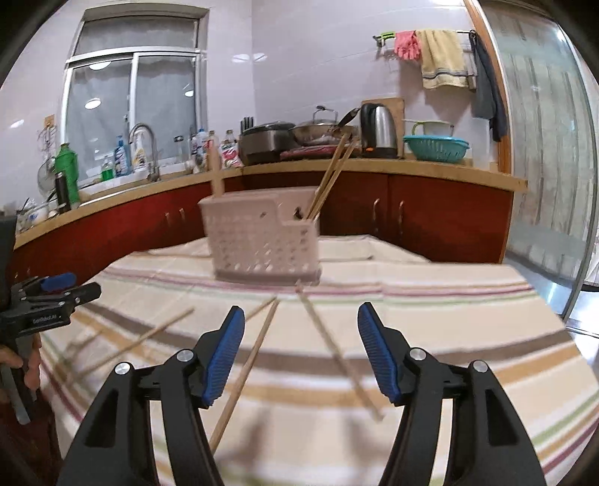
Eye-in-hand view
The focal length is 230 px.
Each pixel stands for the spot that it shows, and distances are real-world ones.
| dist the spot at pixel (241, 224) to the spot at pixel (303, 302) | 14.9 cm. |
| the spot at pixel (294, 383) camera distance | 20.0 cm. |
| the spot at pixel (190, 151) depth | 130.6 cm. |
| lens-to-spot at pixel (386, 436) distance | 13.2 cm. |
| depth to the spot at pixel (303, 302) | 32.8 cm. |
